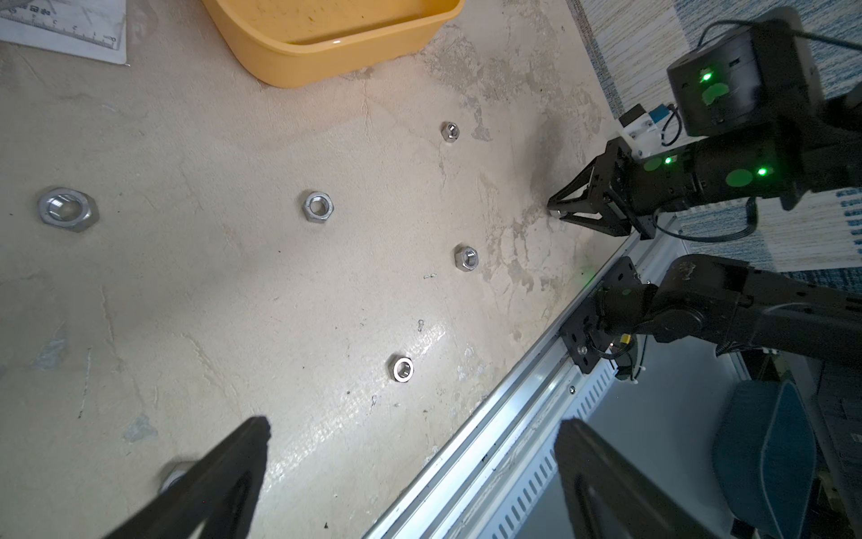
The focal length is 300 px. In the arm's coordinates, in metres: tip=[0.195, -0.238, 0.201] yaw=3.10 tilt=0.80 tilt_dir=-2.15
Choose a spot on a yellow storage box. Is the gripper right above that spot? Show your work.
Yellow storage box: at (342, 25)
Where the gripper would land: (316, 366)
Gap right in the picture ≈ 0.004 m
Gap up in the picture ≈ 0.307 m
Picture right, in the arm's axes = (cos(yaw), sin(yaw)) = (cos(3.10), sin(3.10)) = (-0.999, 0.042)
Picture up, in the arm's axes = (-sin(yaw), cos(yaw)) = (-0.042, -0.999)
Move = gap right * picture right + gap up * picture up = 0.004 * (-0.999, 0.042) + 0.307 * (-0.042, -0.999) = (-0.017, -0.307) m
New position = tip + move = (0.195, -0.238) + (-0.017, -0.307) = (0.178, -0.545) m
Distance to move = sqrt((-0.017)^2 + (-0.307)^2) = 0.307 m
Lined up (within 0.02 m)? 0.307 >= 0.02, so no
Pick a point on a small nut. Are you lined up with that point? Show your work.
Small nut: at (465, 255)
Where the gripper would land: (316, 366)
Gap right in the picture ≈ 0.154 m
Gap up in the picture ≈ 0.103 m
Picture right, in the arm's axes = (cos(yaw), sin(yaw)) = (cos(3.10), sin(3.10)) = (-0.999, 0.042)
Picture up, in the arm's axes = (-sin(yaw), cos(yaw)) = (-0.042, -0.999)
Move = gap right * picture right + gap up * picture up = 0.154 * (-0.999, 0.042) + 0.103 * (-0.042, -0.999) = (-0.158, -0.096) m
New position = tip + move = (0.195, -0.238) + (-0.158, -0.096) = (0.037, -0.334) m
Distance to move = sqrt((-0.158)^2 + (-0.096)^2) = 0.185 m
Lined up (within 0.02 m)? 0.185 >= 0.02, so no
